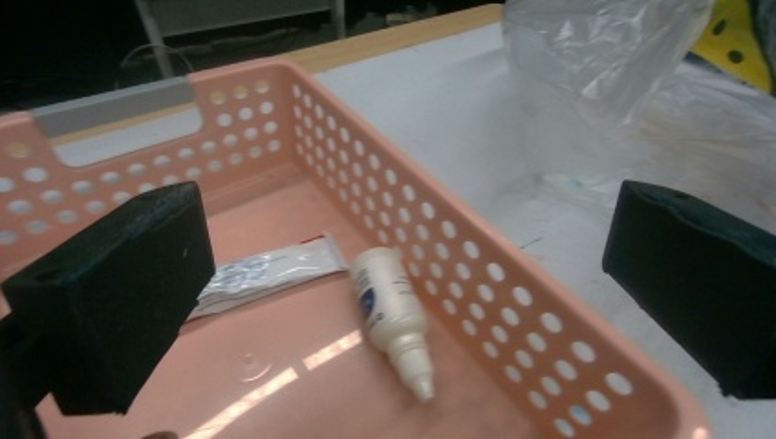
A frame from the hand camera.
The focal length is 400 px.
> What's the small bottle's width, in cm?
3.1 cm
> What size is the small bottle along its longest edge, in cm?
7.6 cm
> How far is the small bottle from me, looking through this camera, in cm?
20.2 cm
